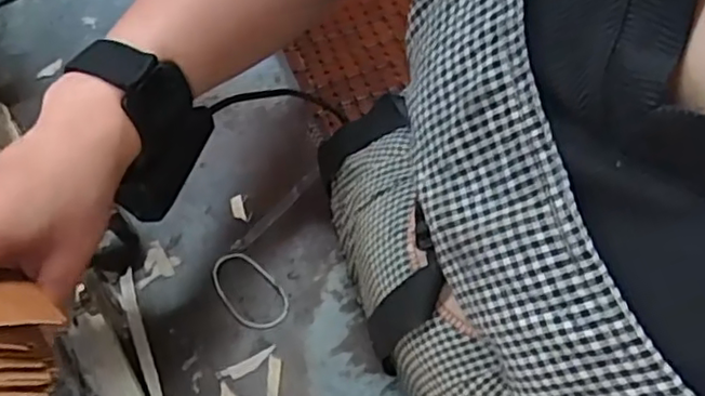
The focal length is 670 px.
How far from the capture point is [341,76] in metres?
0.735

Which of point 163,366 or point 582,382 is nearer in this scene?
point 582,382

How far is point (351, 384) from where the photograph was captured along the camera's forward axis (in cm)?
43.7

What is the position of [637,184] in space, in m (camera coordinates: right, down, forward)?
(0.088, -0.004, 0.207)

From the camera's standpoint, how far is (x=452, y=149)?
0.813ft

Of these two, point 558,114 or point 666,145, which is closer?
point 666,145

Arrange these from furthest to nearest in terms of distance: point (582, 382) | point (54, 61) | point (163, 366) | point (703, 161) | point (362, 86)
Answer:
point (362, 86) → point (54, 61) → point (163, 366) → point (582, 382) → point (703, 161)

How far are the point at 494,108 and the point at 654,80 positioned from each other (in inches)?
2.08

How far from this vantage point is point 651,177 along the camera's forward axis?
20.5cm

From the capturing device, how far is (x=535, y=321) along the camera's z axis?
0.223 metres

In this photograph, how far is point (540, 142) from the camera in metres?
0.223

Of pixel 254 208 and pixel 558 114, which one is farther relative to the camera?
pixel 254 208

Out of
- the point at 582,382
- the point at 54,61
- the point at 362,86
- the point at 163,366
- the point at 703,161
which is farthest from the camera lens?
the point at 362,86

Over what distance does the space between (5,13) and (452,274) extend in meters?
0.460

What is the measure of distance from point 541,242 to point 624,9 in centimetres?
7.9

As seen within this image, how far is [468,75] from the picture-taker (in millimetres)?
242

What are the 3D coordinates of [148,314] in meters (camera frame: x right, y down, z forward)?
(-0.138, 0.079, 0.454)

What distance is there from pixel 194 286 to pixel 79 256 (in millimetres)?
163

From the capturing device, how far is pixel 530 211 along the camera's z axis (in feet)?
0.741

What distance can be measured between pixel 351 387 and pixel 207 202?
0.547ft

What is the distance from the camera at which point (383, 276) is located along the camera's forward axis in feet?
1.148

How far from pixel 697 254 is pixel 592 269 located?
30mm

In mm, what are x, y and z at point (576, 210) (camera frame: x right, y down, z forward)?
(72, 4, 214)
